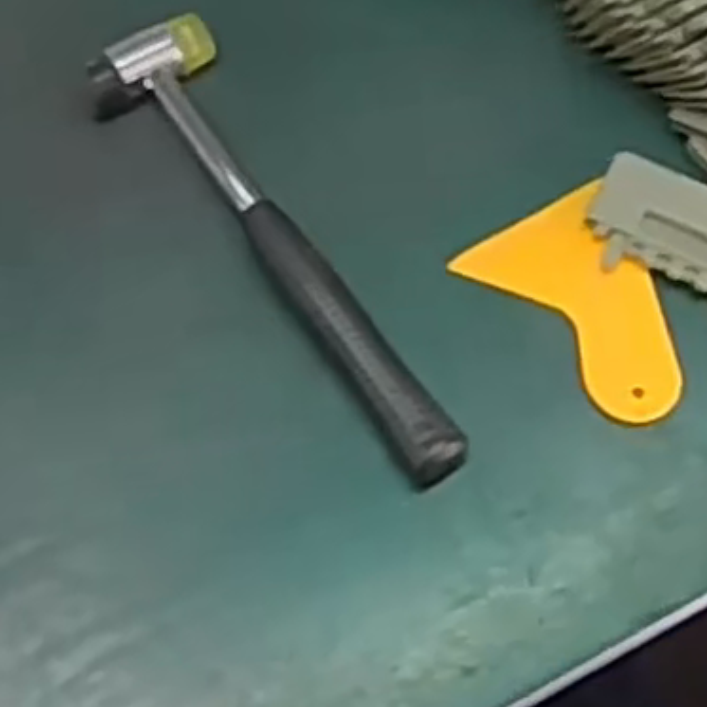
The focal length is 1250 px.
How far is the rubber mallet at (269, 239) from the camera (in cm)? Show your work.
Opposite edges: (130, 35), (418, 489)
Actual size ≈ 22.1 cm
Size in pixels = √((418 - 130)² + (489 - 35)²) = 538 px
Depth = focal length × actual size / size in pixels = 1250 × 22.1 / 538 = 51.3 cm
